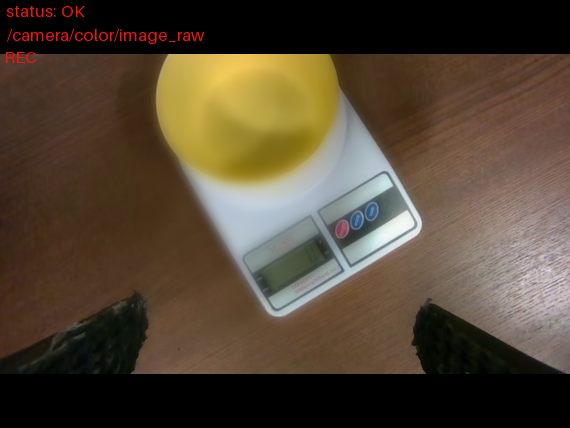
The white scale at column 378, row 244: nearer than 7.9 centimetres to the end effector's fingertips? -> nope
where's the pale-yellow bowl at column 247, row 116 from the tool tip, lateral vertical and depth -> 3.0 centimetres to the left, 4.1 centimetres up, 17.1 centimetres forward
